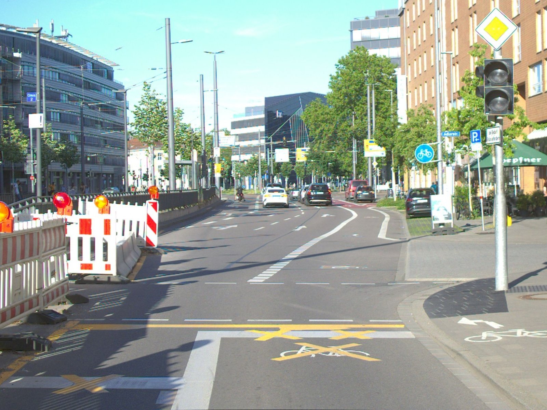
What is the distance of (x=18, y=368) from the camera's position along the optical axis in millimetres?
9671

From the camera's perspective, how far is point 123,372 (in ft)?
31.1

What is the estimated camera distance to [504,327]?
1220 cm

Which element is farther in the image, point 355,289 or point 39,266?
point 355,289

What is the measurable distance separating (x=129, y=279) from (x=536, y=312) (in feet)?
22.9

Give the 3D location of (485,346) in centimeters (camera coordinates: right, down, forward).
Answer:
(194, 129, 1074)

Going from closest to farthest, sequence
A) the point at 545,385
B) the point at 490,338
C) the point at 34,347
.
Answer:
the point at 545,385 → the point at 34,347 → the point at 490,338

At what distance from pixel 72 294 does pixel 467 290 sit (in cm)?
561

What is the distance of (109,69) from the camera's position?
194 ft

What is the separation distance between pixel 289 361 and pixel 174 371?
112 cm

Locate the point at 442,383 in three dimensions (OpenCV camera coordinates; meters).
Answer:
(1.31, 1.38, 9.09)

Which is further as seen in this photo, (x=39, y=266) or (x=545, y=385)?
(x=39, y=266)

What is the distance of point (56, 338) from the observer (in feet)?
37.9

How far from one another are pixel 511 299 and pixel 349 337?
3.82m

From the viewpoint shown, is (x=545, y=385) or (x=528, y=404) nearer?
(x=528, y=404)

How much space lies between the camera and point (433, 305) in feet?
48.6

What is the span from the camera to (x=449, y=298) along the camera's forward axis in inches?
618

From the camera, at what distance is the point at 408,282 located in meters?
18.8

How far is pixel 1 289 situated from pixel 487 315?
5555 millimetres

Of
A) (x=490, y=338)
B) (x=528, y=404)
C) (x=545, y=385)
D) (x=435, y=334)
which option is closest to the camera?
(x=528, y=404)

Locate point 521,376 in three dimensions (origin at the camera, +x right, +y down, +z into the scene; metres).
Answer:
(1.91, 1.31, 9.02)

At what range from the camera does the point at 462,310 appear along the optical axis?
14.0 meters

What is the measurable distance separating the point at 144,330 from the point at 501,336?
12.1 feet
